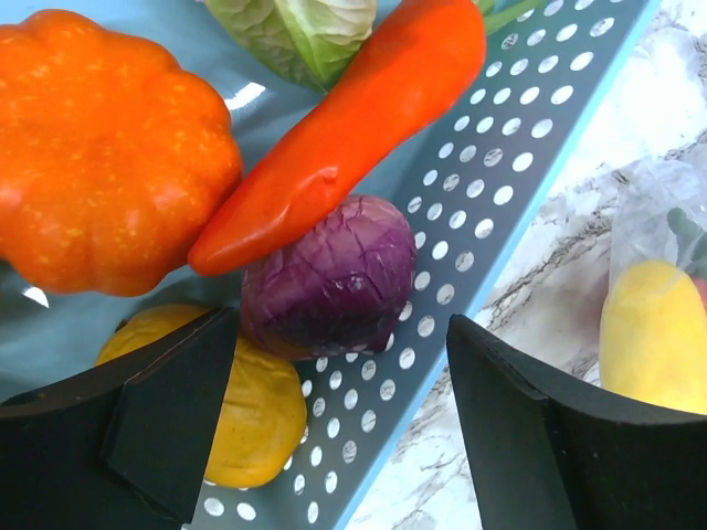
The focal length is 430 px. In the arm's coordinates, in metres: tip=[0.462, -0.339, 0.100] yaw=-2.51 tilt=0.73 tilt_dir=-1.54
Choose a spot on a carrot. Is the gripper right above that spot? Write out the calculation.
Carrot: pixel (423, 55)
Spot straight below the gripper: (338, 324)
Offset right in the picture ~ 0.039 m
Offset up in the picture ~ 0.089 m
Picture right, in the arm's axes = (cos(yaw), sin(yaw)) = (cos(-2.51), sin(-2.51)) = (-0.807, -0.590)
Picture up, in the arm's axes = (-sin(yaw), cos(yaw)) = (0.590, -0.807)
Move = offset right * picture right + offset up * picture up = 0.039 * (-0.807, -0.590) + 0.089 * (0.590, -0.807) = (0.021, -0.095) m
New position = tip + move = (0.462, -0.339) + (0.021, -0.095) = (0.483, -0.434) m
Distance to move = sqrt(0.021**2 + (-0.095)**2) = 0.097 m
Lined up (within 0.02 m)? 0.097 >= 0.02, so no
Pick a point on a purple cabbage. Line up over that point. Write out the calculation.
Purple cabbage: pixel (327, 295)
Spot straight below the gripper: (338, 324)
Offset right in the picture ~ -0.004 m
Offset up in the picture ~ 0.012 m
Picture right, in the arm's axes = (cos(yaw), sin(yaw)) = (cos(-2.51), sin(-2.51)) = (-0.807, -0.590)
Picture up, in the arm's axes = (-sin(yaw), cos(yaw)) = (0.590, -0.807)
Move = offset right * picture right + offset up * picture up = -0.004 * (-0.807, -0.590) + 0.012 * (0.590, -0.807) = (0.010, -0.007) m
New position = tip + move = (0.462, -0.339) + (0.010, -0.007) = (0.472, -0.346) m
Distance to move = sqrt(0.010**2 + (-0.007)**2) = 0.012 m
Lined up before moving (within 0.02 m)? 0.012 < 0.02, so yes
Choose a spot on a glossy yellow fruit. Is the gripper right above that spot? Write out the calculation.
Glossy yellow fruit: pixel (261, 425)
Spot straight below the gripper: (338, 324)
Offset right in the picture ~ -0.024 m
Offset up in the picture ~ -0.045 m
Picture right, in the arm's axes = (cos(yaw), sin(yaw)) = (cos(-2.51), sin(-2.51)) = (-0.807, -0.590)
Picture up, in the arm's axes = (-sin(yaw), cos(yaw)) = (0.590, -0.807)
Move = offset right * picture right + offset up * picture up = -0.024 * (-0.807, -0.590) + (-0.045) * (0.590, -0.807) = (-0.007, 0.050) m
New position = tip + move = (0.462, -0.339) + (-0.007, 0.050) = (0.455, -0.289) m
Distance to move = sqrt((-0.007)**2 + 0.050**2) = 0.050 m
Lined up (within 0.02 m)? 0.050 >= 0.02, so no
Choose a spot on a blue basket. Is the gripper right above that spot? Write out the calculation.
Blue basket: pixel (470, 181)
Spot straight below the gripper: (338, 324)
Offset right in the picture ~ 0.073 m
Offset up in the picture ~ 0.043 m
Picture right, in the arm's axes = (cos(yaw), sin(yaw)) = (cos(-2.51), sin(-2.51)) = (-0.807, -0.590)
Picture up, in the arm's axes = (-sin(yaw), cos(yaw)) = (0.590, -0.807)
Move = offset right * picture right + offset up * picture up = 0.073 * (-0.807, -0.590) + 0.043 * (0.590, -0.807) = (-0.034, -0.078) m
New position = tip + move = (0.462, -0.339) + (-0.034, -0.078) = (0.428, -0.417) m
Distance to move = sqrt((-0.034)**2 + (-0.078)**2) = 0.085 m
Lined up (within 0.02 m)? 0.085 >= 0.02, so no
